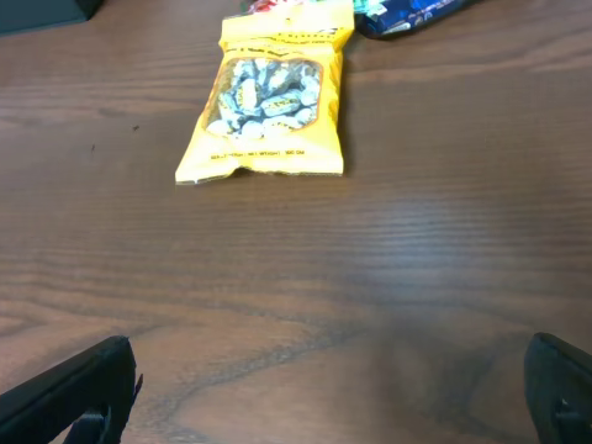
camera to point (460, 419) distance pls
165 millimetres
How far does the camera sit from point (320, 270)?
221 millimetres
Range to point (517, 296)?
185 millimetres
how far apart point (517, 296) and point (320, 270)
100 millimetres
Work out how far point (112, 349) is from point (454, 237).
174 millimetres
Point (586, 273): more than 370 millimetres from the lens or not? Return a boolean.
false
Find the distance between point (586, 273) and point (460, 419).
93 millimetres
